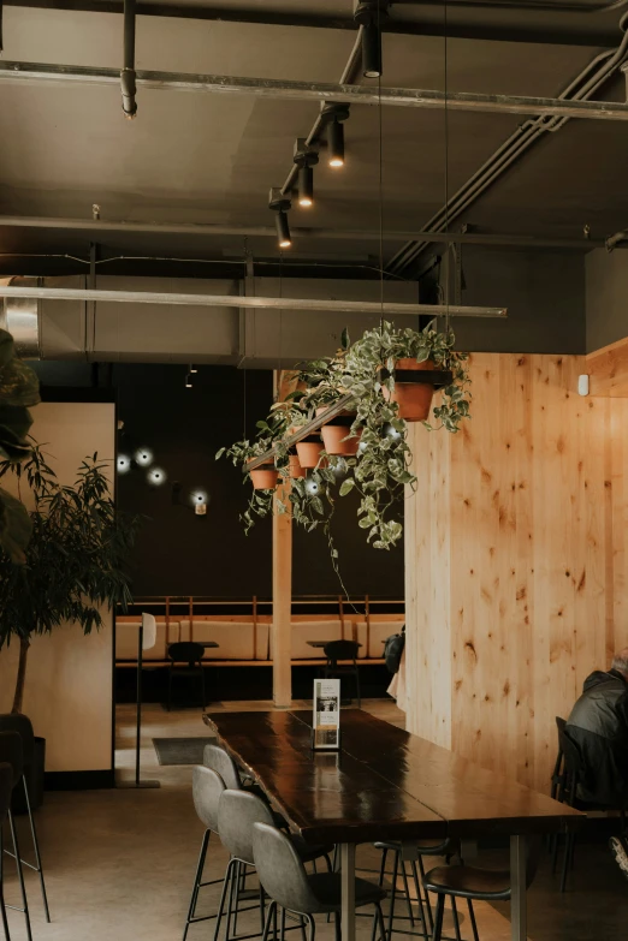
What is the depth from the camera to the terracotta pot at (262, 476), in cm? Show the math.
Opposite edges: (249, 476), (278, 476)
Actual size across the line of sight ≈ 17.2 cm
Size in pixels = 278 - 249 = 29 px
Focal length ≈ 1080 px
Distance = focal length · actual size / size in pixels = 1080 · 17.2 / 29 = 640.6 cm
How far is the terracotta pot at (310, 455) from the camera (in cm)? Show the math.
Opposite edges: (309, 441), (309, 469)
Actual size across the line of sight ≈ 14.1 cm
Size in pixels = 469 - 441 = 28 px
Distance = focal length · actual size / size in pixels = 1080 · 14.1 / 28 = 543.9 cm
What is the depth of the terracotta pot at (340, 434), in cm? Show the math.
Opposite edges: (344, 411), (344, 457)
Actual size across the line of sight ≈ 19.8 cm
Size in pixels = 457 - 411 = 46 px
Distance = focal length · actual size / size in pixels = 1080 · 19.8 / 46 = 464.9 cm
